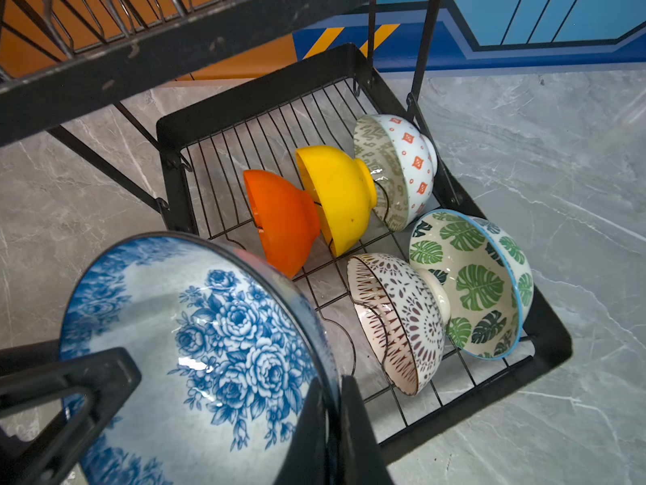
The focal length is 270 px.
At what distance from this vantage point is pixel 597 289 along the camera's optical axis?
0.277 metres

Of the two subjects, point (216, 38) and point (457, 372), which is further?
point (457, 372)

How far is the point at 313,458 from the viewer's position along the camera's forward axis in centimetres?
6.3

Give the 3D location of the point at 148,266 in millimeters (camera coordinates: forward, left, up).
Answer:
(116, 72, -9)

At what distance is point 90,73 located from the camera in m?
0.107

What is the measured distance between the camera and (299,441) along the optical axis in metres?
0.068

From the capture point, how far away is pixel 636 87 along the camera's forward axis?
36.1cm

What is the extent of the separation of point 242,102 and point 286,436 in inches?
14.71

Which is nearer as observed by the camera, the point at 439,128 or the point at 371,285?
the point at 371,285

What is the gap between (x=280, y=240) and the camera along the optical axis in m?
0.232

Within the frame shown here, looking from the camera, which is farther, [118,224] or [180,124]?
[118,224]

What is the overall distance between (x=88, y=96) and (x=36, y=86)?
1.4 centimetres

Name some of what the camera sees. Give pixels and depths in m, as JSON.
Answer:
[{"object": "black dish rack", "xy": [550, 337], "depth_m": 0.224}, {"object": "orange bowl", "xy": [283, 218], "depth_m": 0.234}, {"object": "blue-and-white floral bowl", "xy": [207, 337], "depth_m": 0.143}]

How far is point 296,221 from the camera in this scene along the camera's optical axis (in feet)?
0.796

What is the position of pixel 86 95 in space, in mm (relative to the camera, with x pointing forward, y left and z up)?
(113, 96, 55)

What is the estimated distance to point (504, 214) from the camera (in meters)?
0.320

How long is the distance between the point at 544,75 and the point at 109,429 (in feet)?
1.937

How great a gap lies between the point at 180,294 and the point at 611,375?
376mm
